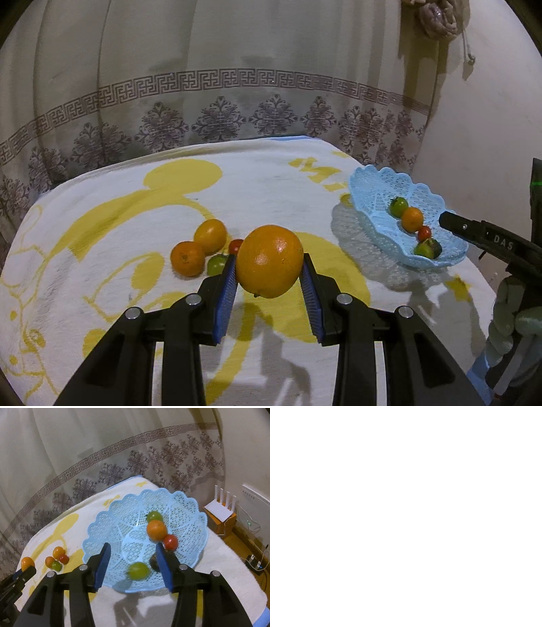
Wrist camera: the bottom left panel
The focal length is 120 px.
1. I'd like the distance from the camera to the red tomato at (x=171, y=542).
~176 mm
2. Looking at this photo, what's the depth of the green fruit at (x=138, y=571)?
~145 mm
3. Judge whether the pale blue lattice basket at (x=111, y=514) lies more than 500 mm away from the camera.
no
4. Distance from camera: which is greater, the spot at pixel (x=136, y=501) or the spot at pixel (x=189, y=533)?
the spot at pixel (x=136, y=501)
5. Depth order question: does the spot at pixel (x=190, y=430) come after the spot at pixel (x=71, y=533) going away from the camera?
yes
